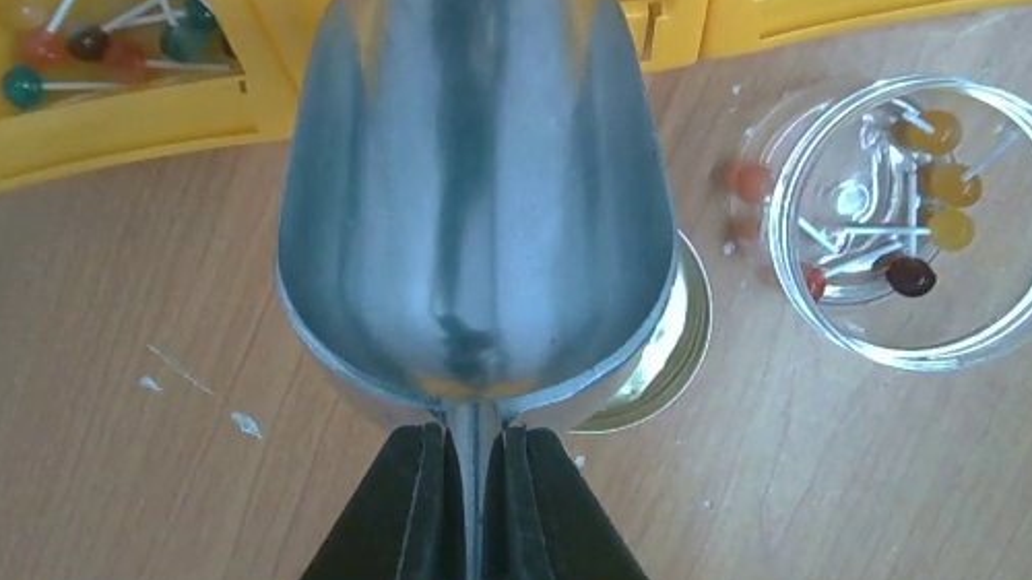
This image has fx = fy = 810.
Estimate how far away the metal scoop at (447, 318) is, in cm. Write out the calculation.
Actual size ≈ 4.7 cm
Edge pixels: (292, 318), (657, 318)
Size in the image = 657 − 292 = 365 px
Distance = focal length × actual size / size in the image = 810 × 4.7 / 365 = 10.4 cm
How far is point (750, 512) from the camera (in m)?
0.294
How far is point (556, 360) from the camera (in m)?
0.100
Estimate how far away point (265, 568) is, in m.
0.303
